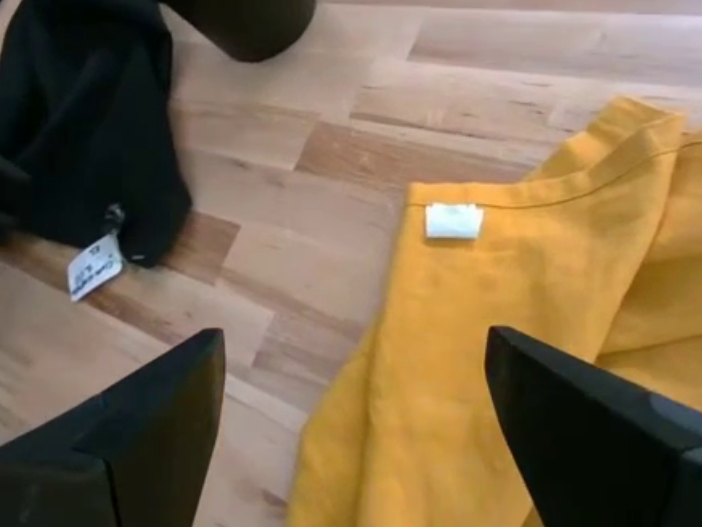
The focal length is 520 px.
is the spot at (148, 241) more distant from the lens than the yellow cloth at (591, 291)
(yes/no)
Yes.

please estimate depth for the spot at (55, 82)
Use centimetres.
40.8

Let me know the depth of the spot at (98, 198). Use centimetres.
37.9

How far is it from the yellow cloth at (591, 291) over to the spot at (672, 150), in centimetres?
7.0

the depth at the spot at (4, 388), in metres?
0.355

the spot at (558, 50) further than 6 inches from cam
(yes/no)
Yes.

